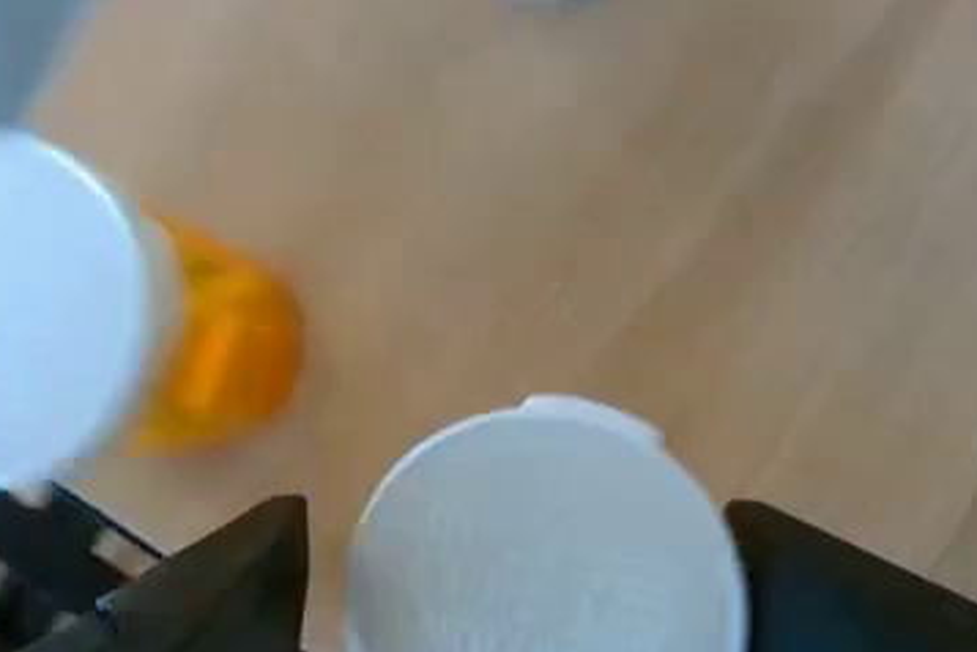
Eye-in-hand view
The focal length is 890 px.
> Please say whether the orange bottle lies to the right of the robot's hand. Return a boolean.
false
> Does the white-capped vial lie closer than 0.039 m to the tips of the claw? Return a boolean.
true
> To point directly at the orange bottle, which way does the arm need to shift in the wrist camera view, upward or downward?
up
